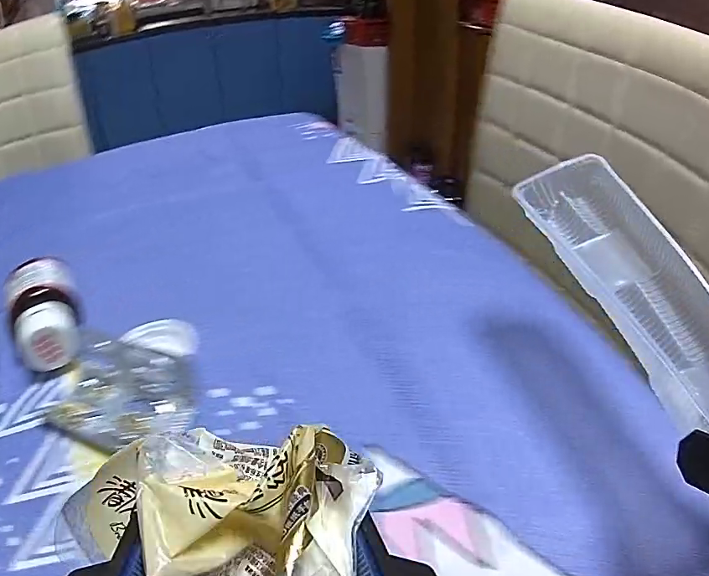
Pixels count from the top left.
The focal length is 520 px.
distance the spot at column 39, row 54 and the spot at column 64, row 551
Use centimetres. 71.1 cm
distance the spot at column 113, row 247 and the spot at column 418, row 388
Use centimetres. 25.4 cm
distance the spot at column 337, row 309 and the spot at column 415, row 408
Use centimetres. 8.4 cm
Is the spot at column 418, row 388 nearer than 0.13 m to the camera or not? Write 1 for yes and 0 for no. 0
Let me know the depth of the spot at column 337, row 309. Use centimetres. 29.8 cm
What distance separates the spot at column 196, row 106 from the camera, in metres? 2.896 m
